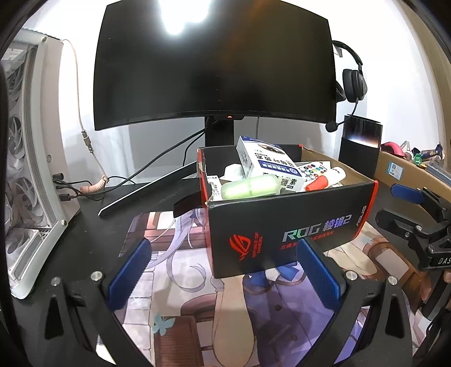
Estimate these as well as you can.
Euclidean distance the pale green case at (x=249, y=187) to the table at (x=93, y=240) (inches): 11.1
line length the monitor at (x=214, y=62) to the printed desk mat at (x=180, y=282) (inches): 15.3
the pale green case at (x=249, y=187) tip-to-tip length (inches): 2.1
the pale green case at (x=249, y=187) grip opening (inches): 0.7
